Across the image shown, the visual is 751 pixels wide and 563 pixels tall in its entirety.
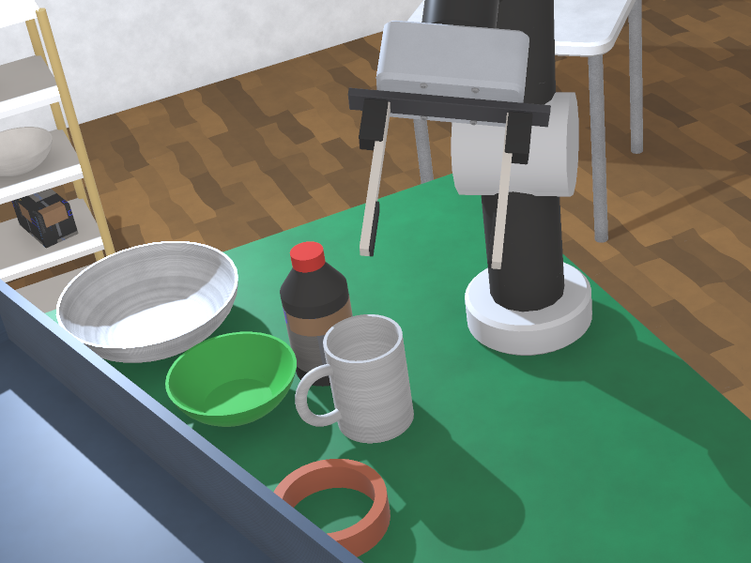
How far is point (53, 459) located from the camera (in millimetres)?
1168

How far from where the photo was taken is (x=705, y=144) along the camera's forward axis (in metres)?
3.05

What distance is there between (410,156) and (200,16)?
2.594 feet

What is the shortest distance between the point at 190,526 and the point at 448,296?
0.37m

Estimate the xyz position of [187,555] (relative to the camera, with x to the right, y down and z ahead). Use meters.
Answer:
(-0.151, 0.220, 1.049)

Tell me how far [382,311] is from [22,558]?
421 millimetres

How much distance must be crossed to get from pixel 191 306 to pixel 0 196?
1068 mm

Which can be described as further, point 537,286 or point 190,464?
point 537,286

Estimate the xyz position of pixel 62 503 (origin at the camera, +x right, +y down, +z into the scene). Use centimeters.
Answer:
(-26.8, 19.0, 111.9)

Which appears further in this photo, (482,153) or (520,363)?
(520,363)

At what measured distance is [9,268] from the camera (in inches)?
93.42

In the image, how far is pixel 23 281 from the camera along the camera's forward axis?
2.93 m

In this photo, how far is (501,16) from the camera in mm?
1068

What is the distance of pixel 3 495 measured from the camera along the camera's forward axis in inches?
44.75

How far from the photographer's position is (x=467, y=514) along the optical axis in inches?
41.41

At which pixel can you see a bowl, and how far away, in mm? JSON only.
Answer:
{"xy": [149, 300], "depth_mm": 1354}

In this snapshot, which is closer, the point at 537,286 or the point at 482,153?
the point at 482,153

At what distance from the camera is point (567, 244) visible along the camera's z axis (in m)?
2.78
